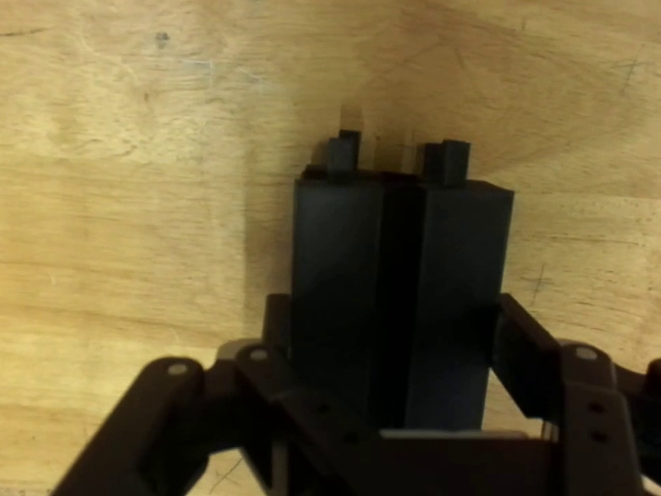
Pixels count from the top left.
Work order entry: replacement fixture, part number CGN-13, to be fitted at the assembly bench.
i need the depth for point column 242, row 98
Answer:
18.4 cm
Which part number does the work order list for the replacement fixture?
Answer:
The work order lists part number CGN-13.
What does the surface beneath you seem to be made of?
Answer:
Light-coloured wood
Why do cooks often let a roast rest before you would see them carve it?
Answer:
Resting helps the meat hold on to its juices when it is cut.
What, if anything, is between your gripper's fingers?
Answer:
A dark, blocky shape with a groove down the middle and two small tabs at its far end is between my fingers.
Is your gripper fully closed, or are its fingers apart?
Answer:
My gripper is partly open, with its fingers apart.
